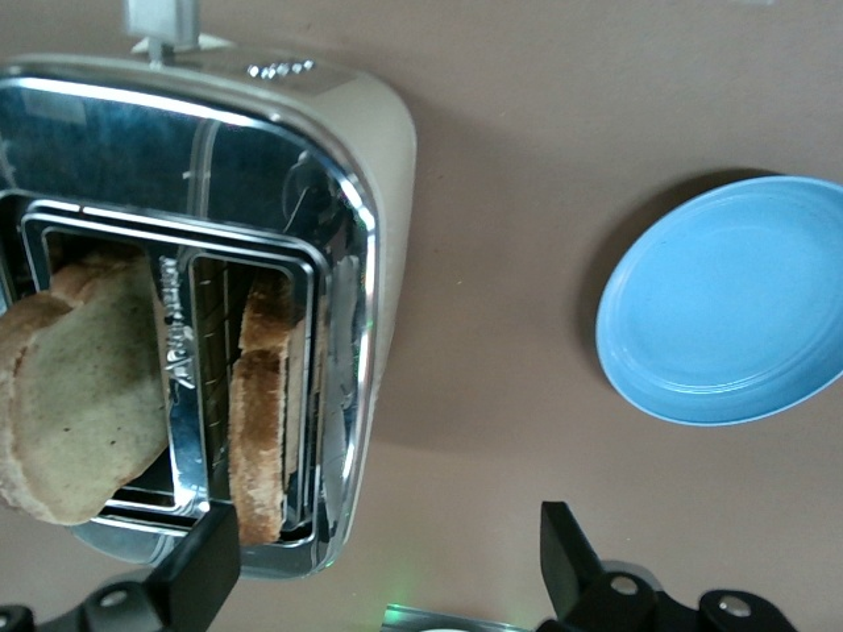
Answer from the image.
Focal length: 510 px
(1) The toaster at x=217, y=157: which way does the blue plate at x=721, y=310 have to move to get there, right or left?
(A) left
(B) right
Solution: A
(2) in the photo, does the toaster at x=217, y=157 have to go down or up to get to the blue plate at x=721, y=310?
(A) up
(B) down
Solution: B
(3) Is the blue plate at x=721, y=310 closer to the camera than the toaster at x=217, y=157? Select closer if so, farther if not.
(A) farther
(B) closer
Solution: A
